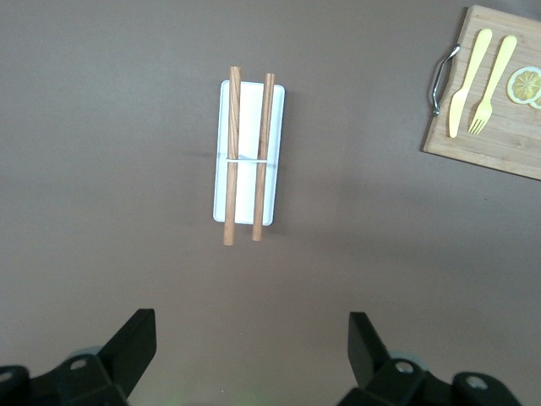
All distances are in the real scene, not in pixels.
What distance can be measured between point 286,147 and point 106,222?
0.35 metres

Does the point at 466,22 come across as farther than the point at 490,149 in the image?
No

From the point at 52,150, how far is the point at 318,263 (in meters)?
0.51

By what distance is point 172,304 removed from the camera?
0.63 metres

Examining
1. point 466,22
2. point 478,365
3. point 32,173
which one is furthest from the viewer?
point 478,365

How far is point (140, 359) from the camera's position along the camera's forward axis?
13.6 cm

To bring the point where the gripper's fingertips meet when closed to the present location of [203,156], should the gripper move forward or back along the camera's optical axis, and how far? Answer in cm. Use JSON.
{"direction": "forward", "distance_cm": 40.5}

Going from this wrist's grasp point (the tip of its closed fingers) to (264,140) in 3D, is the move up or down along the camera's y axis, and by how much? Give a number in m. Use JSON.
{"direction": "up", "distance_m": 0.156}

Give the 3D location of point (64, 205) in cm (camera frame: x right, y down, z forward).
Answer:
(-37.1, -0.3, 57.9)

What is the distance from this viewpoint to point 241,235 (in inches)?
23.69

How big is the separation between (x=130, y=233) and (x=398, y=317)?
53.9cm

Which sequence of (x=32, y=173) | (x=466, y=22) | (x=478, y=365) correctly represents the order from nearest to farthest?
(x=466, y=22)
(x=32, y=173)
(x=478, y=365)

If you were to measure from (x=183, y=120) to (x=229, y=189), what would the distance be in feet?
0.61

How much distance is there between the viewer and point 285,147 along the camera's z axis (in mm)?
571

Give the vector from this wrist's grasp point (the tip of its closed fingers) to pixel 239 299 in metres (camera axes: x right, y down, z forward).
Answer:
(-0.054, 0.116, 0.464)

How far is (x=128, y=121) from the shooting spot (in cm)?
55.3

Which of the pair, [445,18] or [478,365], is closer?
[445,18]

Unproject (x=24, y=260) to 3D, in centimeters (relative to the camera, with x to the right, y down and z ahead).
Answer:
(-45.8, 9.8, 59.7)

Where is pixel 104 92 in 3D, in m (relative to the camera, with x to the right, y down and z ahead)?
(-0.281, -0.190, 0.542)

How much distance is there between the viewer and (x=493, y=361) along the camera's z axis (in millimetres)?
675

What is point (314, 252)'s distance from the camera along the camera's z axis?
61.3 centimetres

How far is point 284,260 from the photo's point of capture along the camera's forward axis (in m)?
0.61

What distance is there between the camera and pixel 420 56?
54.6cm

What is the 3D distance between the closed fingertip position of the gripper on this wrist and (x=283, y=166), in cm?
43.5

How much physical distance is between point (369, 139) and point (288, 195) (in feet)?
0.57

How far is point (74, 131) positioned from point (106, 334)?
1.268 ft
